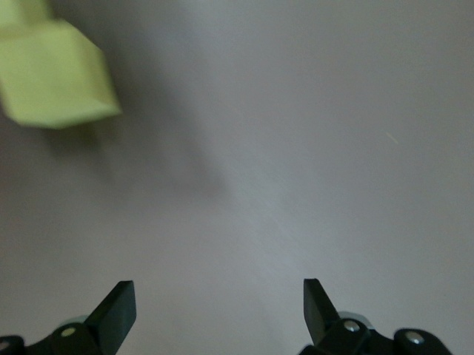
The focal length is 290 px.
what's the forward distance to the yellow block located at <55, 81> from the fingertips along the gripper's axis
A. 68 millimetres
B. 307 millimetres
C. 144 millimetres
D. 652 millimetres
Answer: A. 68 millimetres
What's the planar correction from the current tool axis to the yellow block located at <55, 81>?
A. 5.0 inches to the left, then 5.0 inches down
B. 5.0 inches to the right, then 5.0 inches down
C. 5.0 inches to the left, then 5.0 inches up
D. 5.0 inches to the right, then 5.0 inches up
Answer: C. 5.0 inches to the left, then 5.0 inches up
